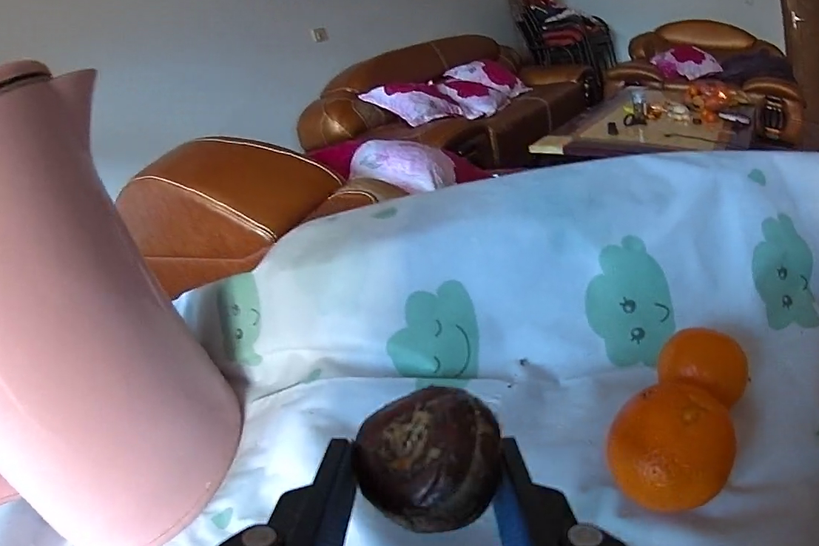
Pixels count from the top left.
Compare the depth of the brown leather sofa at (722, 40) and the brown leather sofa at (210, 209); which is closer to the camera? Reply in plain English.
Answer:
The brown leather sofa at (210, 209) is nearer.
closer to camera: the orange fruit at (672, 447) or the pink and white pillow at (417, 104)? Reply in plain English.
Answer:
Closer: the orange fruit
